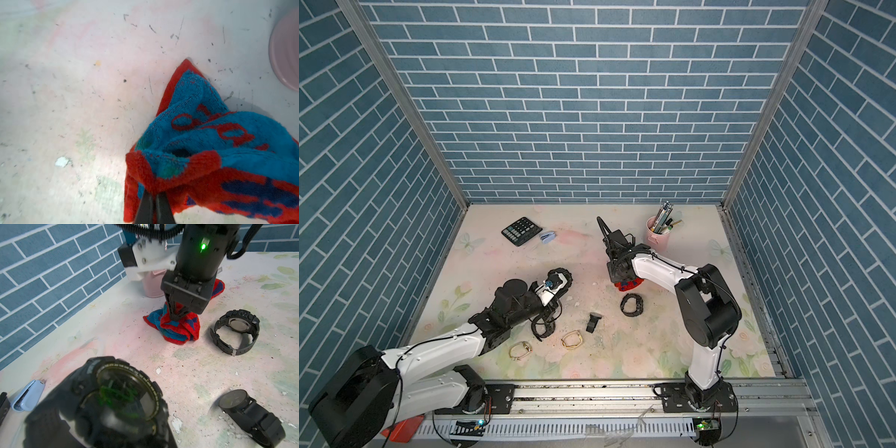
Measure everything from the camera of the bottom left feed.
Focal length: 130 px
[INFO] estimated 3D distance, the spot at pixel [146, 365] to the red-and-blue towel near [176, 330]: 3.5 inches
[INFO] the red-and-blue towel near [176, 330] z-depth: 10.2 inches
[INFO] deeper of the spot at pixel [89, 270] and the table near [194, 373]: The spot at pixel [89, 270]
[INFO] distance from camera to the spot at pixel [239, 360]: 8.7 inches
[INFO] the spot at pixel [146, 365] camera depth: 10.2 inches
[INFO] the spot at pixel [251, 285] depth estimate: 13.5 inches
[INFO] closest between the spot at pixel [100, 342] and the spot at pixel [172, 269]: The spot at pixel [172, 269]
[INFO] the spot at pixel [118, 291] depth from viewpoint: 20.0 inches
